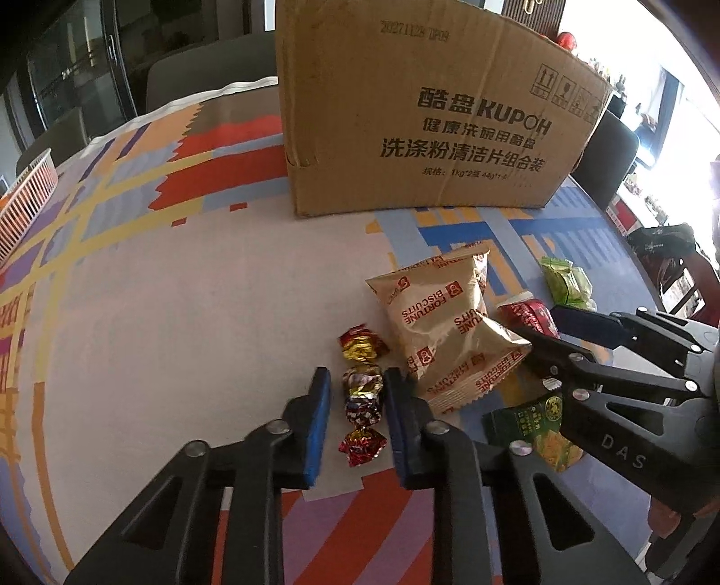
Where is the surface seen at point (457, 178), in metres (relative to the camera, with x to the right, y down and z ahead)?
(0.070, -0.088, 0.167)

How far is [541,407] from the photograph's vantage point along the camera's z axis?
115 millimetres

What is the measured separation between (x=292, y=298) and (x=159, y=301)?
0.089m

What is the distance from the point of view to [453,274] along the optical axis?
0.119 m

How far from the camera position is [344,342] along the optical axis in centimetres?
13.0

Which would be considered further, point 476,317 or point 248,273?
point 248,273

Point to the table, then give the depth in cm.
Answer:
(135, 293), 14.3 cm

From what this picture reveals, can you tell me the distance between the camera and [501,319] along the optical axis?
151 mm

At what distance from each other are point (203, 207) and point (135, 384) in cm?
13.9

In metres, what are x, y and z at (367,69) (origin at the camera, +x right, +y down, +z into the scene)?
(0.005, -0.108, 0.092)

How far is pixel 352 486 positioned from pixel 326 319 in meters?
0.084

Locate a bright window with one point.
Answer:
(696, 123)

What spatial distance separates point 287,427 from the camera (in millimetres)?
77

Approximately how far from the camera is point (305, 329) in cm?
14.1

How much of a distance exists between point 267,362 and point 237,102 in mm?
413

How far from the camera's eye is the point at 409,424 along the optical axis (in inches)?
3.26

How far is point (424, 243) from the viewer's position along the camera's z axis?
0.577 ft

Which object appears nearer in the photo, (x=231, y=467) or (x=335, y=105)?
(x=231, y=467)

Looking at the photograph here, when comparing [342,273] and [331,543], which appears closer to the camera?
[331,543]
